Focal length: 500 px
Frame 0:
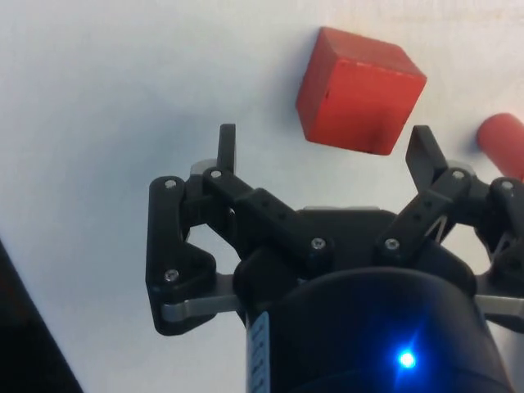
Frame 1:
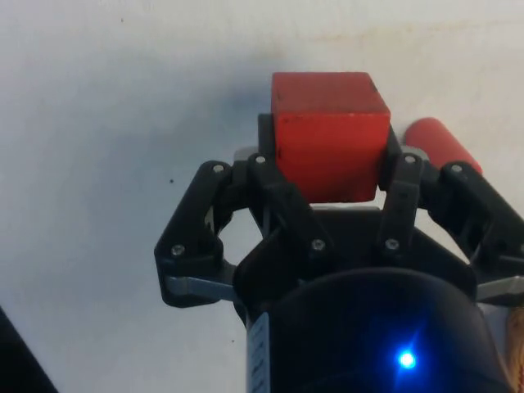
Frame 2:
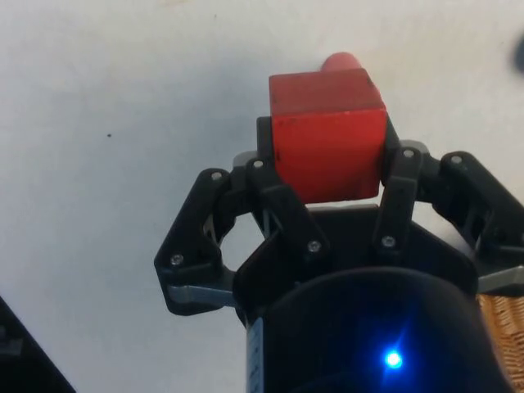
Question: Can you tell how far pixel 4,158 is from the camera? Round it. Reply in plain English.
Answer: Pixel 4,158 lies at roughly 40 cm from the camera.

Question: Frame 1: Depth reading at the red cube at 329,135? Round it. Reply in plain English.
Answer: The camera sees the red cube at 329,135 at a depth of 19 cm.

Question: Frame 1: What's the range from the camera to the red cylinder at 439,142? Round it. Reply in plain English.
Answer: The distance from the camera to the red cylinder at 439,142 is 32 cm.

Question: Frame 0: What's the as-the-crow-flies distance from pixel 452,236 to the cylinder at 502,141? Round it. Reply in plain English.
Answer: As the crow flies, pixel 452,236 to the cylinder at 502,141 is 10 cm.

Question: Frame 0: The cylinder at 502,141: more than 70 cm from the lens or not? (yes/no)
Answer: no

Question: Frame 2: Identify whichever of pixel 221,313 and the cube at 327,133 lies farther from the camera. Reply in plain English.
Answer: When pixel 221,313 and the cube at 327,133 are compared by camera distance, the farther is pixel 221,313.

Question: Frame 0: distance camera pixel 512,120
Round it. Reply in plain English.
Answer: The depth at pixel 512,120 is 32 cm.

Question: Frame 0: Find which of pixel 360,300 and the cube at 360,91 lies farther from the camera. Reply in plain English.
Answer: Between the cube at 360,91 and pixel 360,300, the one that lies farther from the camera is the cube at 360,91.

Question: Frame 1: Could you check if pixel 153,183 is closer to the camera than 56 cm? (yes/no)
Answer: yes

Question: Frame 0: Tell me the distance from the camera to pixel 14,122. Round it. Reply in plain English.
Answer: Seen from the camera, pixel 14,122 lies at a depth of 31 cm.

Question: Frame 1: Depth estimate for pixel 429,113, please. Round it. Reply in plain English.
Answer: Pixel 429,113 is at a depth of 35 cm.

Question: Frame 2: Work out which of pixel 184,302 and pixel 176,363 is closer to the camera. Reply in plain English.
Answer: When pixel 184,302 and pixel 176,363 are compared by distance to the camera, the closer is pixel 184,302.

